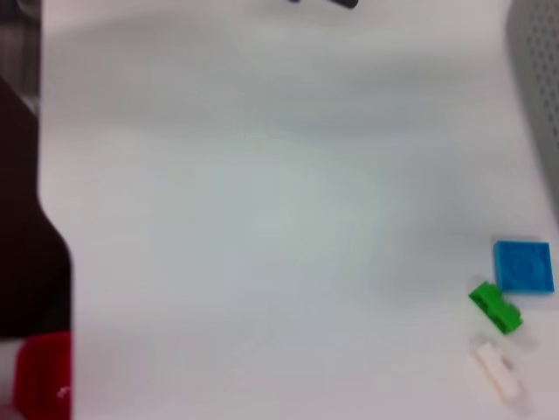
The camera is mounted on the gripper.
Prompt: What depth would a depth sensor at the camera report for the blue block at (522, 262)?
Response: 334 mm.

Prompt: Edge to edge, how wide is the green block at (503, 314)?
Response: 14 mm.

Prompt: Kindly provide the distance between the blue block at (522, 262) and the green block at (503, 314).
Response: 39 mm.

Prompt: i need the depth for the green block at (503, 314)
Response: 317 mm.

